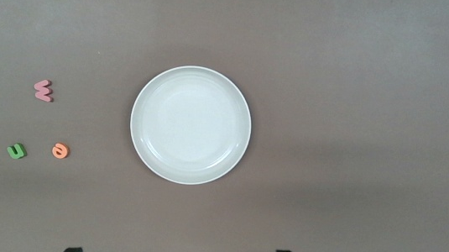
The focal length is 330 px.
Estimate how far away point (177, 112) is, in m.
0.550
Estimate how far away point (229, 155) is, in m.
0.560
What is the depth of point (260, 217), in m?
0.596
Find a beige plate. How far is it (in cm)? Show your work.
Pixel: (191, 124)
Endpoints: (130, 125), (251, 125)
Size in pixels = 251 - 130 = 121 px
Real size ~ 19.9 cm
Distance from the camera = focal length * real size / size in pixels = 330 * 19.9 / 121 = 54.3 cm
